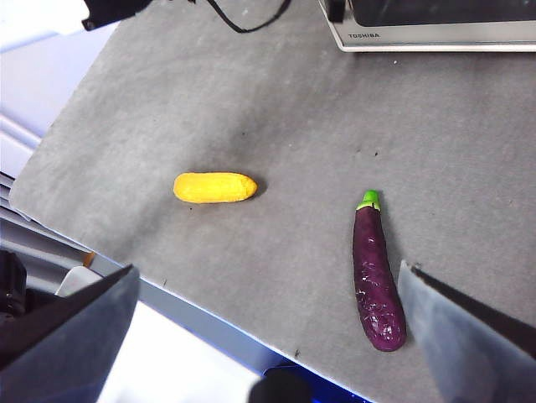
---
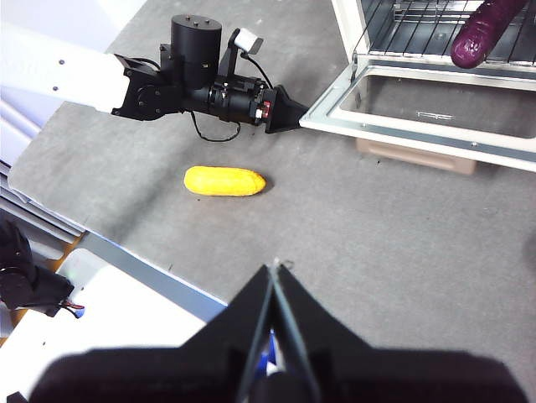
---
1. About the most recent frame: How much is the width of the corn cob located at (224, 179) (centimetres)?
~4.1 cm
